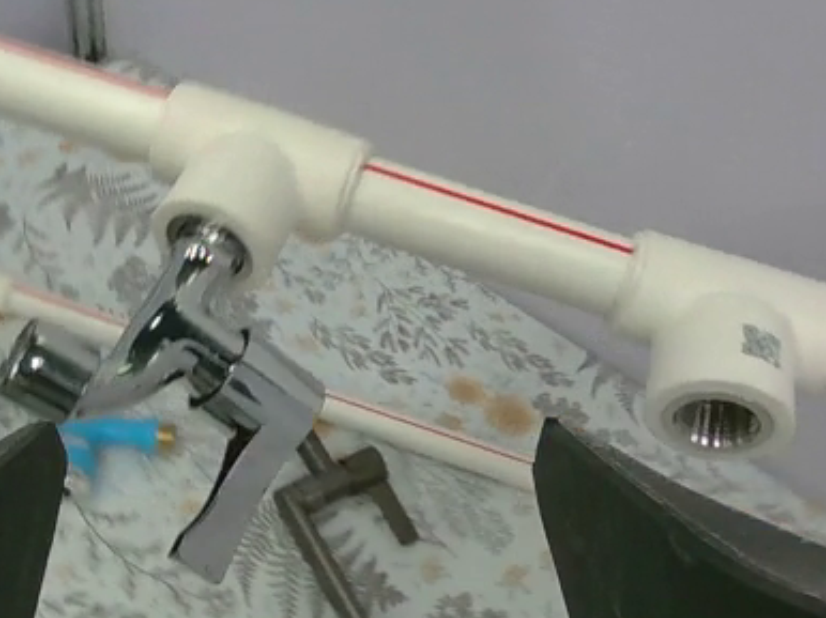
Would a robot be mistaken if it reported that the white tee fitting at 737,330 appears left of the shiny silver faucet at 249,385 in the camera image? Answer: yes
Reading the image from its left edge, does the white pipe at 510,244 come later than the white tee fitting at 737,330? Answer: no
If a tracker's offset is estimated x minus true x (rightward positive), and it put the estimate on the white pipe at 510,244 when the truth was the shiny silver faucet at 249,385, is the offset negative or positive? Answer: positive
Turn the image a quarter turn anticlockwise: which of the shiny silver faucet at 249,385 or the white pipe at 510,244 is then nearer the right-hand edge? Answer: the shiny silver faucet
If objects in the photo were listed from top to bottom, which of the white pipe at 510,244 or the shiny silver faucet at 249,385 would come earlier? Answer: the white pipe
